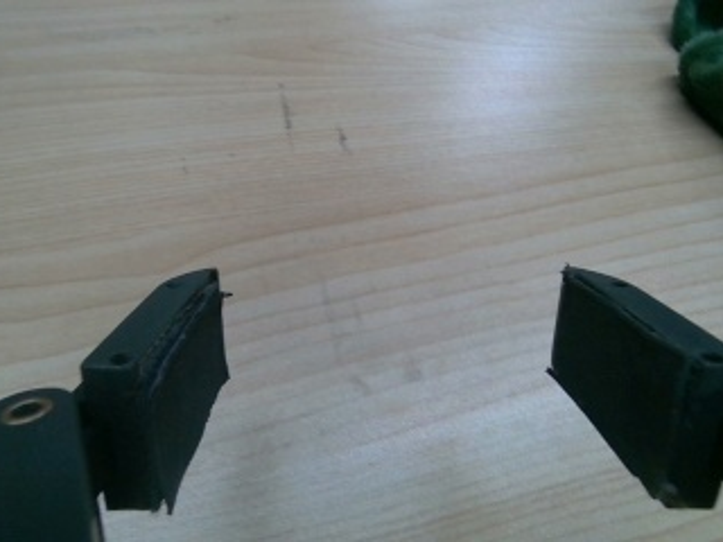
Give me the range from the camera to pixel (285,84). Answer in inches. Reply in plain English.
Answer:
Pixel (285,84) lies at roughly 8.5 inches from the camera.
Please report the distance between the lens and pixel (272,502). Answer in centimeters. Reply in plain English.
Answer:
Seen from the camera, pixel (272,502) lies at a depth of 12.9 centimeters.
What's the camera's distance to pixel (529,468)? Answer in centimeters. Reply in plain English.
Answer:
The z-distance from the camera to pixel (529,468) is 14.0 centimeters.
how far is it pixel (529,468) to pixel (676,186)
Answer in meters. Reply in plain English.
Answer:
The vector from pixel (529,468) to pixel (676,186) has a length of 0.135 meters.
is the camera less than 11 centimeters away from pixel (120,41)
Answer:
No
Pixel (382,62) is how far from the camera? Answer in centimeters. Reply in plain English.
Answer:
Pixel (382,62) is at a depth of 23.1 centimeters.
